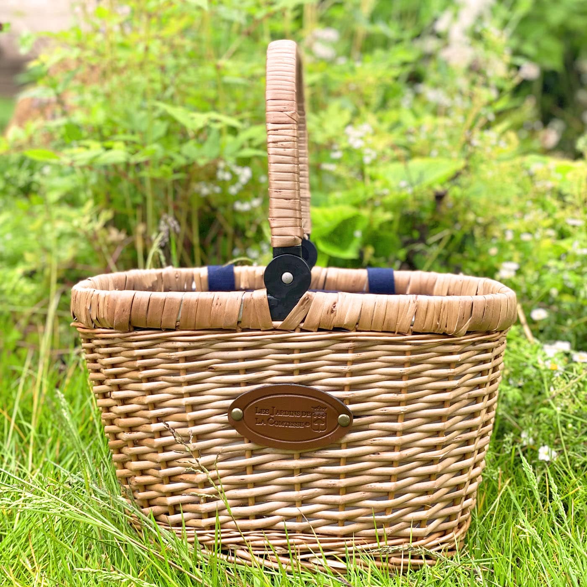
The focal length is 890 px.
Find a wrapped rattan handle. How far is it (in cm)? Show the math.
Position in the image: (286, 146)
Opposite edges: (283, 40), (290, 245)
Size in the image = √((290 - 283)² + (245 - 40)²) = 205 px
Real size ≈ 19.1 cm
Depth = focal length · real size / size in the image = 890 · 19.1 / 205 = 82.9 cm
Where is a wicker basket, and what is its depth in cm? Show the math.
Position in the image: (336, 368)
Opposite edges: (79, 283), (480, 477)
Size in the image = √((480 - 79)² + (477 - 283)²) = 445 px
Real size ≈ 42.7 cm
Depth = focal length · real size / size in the image = 890 · 42.7 / 445 = 85.4 cm
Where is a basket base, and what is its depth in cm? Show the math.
Position in the image: (321, 549)
Opposite edges: (133, 525), (459, 549)
Size in the image = √((459 - 133)² + (549 - 525)²) = 327 px
Real size ≈ 31.9 cm
Depth = focal length · real size / size in the image = 890 · 31.9 / 327 = 86.8 cm
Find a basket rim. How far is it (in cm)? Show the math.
Position in the image: (310, 312)
Opposite edges: (71, 302), (515, 305)
Size in the image = √((515 - 71)² + (305 - 302)²) = 444 px
Real size ≈ 41.3 cm
Depth = focal length · real size / size in the image = 890 · 41.3 / 444 = 82.8 cm
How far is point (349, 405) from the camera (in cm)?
84.0
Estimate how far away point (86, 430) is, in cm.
108.1
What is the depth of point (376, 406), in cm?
84.0
